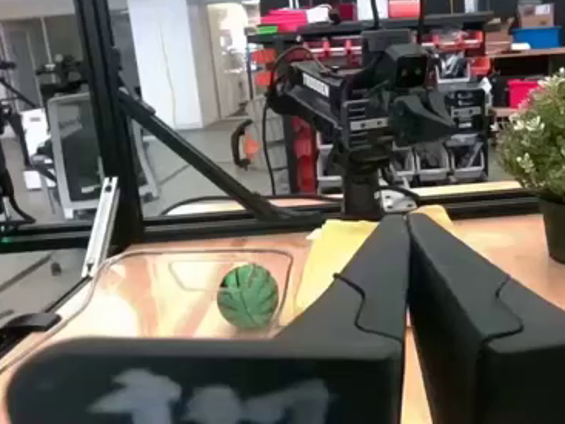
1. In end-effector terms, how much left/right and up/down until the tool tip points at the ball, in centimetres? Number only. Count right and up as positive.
(-11.3, -23.7)
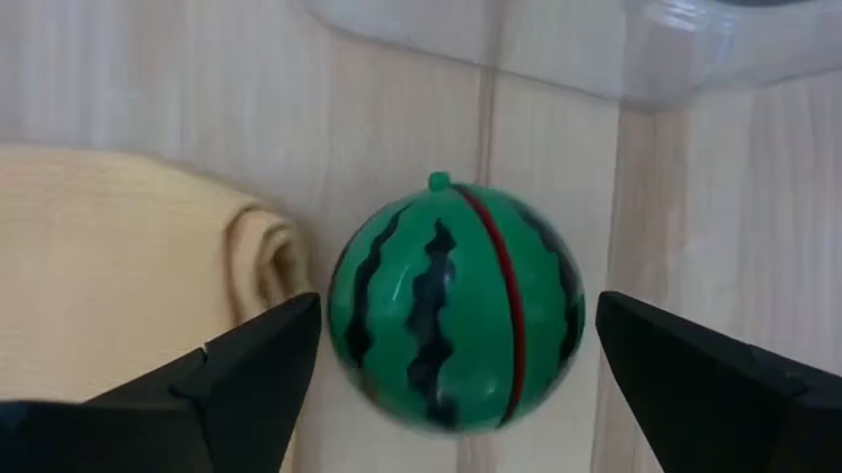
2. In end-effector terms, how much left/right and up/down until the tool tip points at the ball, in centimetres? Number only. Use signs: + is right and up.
(-0.4, +1.6)
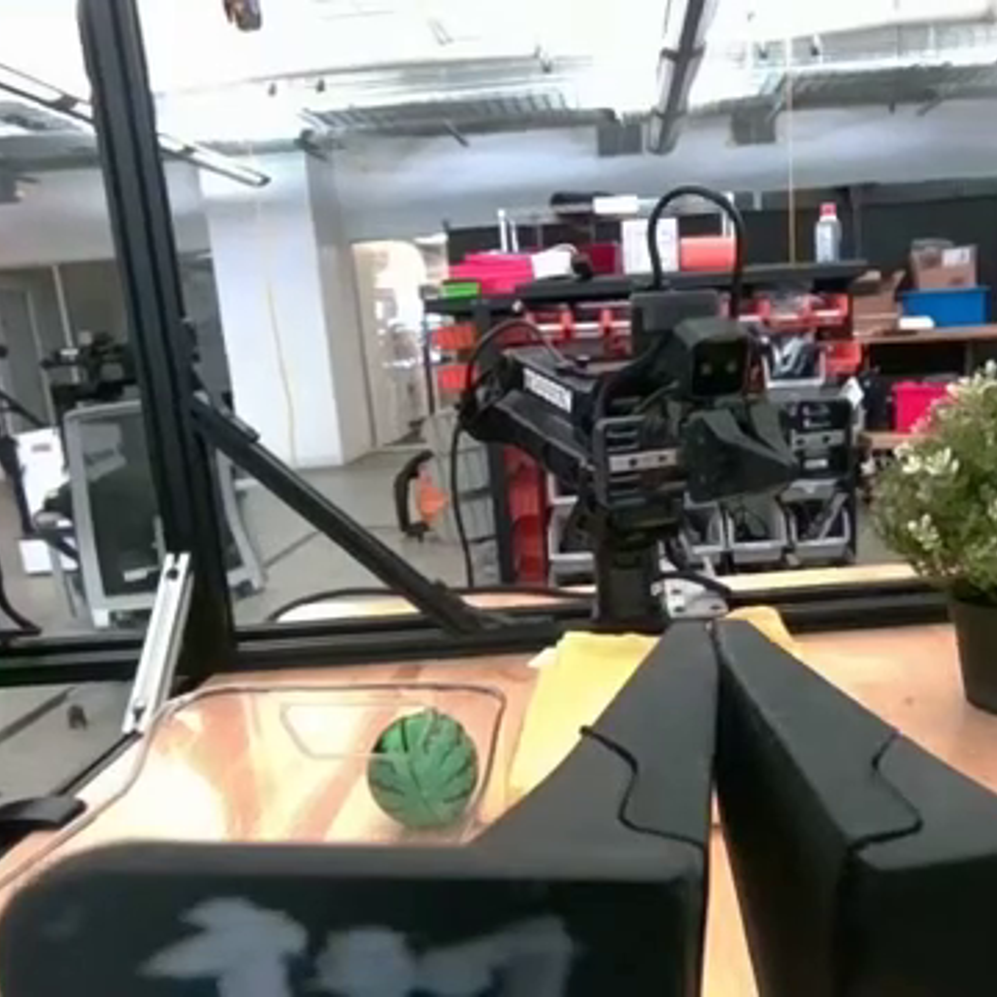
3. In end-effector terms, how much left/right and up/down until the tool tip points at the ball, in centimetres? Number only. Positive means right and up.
(-11.3, -24.1)
